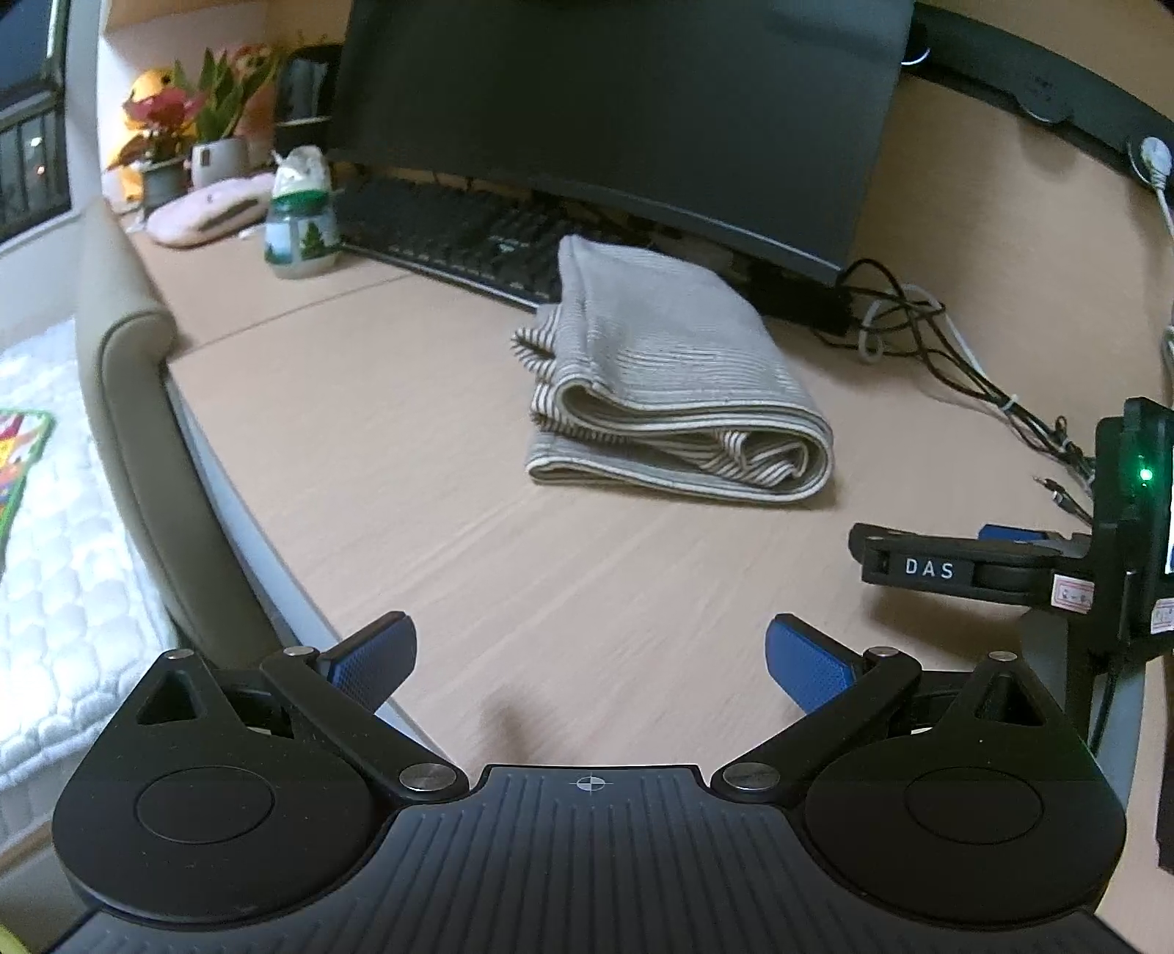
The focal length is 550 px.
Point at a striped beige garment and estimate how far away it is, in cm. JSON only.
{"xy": [666, 385], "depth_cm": 26.7}
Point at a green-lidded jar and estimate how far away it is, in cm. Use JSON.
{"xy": [303, 243], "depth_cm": 43.5}
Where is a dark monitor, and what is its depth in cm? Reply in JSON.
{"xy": [731, 124], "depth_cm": 32.0}
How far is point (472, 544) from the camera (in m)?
0.243
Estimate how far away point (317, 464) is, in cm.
26.7
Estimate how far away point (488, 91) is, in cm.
42.8
